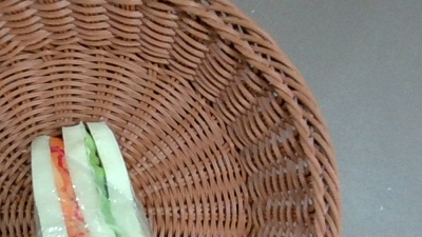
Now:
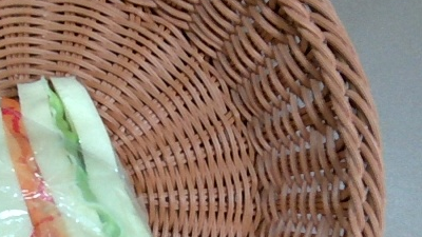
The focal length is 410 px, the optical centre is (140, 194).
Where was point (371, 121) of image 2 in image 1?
[329, 155]
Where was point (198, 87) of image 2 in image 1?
[201, 125]
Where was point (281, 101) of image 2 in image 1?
[264, 137]
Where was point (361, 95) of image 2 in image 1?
[321, 136]
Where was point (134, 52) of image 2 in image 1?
[152, 99]
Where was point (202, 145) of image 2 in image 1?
[205, 169]
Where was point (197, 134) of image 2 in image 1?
[201, 161]
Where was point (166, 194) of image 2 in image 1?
[178, 207]
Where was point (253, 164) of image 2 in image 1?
[245, 183]
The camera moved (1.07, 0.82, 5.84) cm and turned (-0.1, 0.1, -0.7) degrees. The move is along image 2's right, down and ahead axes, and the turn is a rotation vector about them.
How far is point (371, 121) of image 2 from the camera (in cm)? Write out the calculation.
Same point in image 1: (329, 155)
Lens distortion: small
Without the rotation = (329, 155) rotated by (0.1, -0.1, 0.7) degrees = (329, 157)
Shift in x = 329 − 371 = -42 px
Pixels from centre = 329 − 140 = 189 px
Depth = (focal length × move right − pixels from centre × move ahead) ÷ shift = (410 × 1.07 − 189 × 5.84) ÷ (-42) = (438.7 − 1103.76) ÷ (-42) = -665.06 ÷ (-42) = 15.8 cm
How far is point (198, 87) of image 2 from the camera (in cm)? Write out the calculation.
Same point in image 1: (201, 125)
Lens distortion: small
Without the rotation = (201, 125) rotated by (0.1, -0.1, 0.7) degrees = (201, 125)
Shift in y = 125 − 87 = 38 px
Pixels from centre = 125 − 194 = -69 px
Depth = (focal length × move down − pixels from centre × move ahead) ÷ shift = (410 × 0.82 − (-69) × 5.84) ÷ 38 = (336.2 − (-402.96)) ÷ 38 = 739.16 ÷ 38 = 19.5 cm
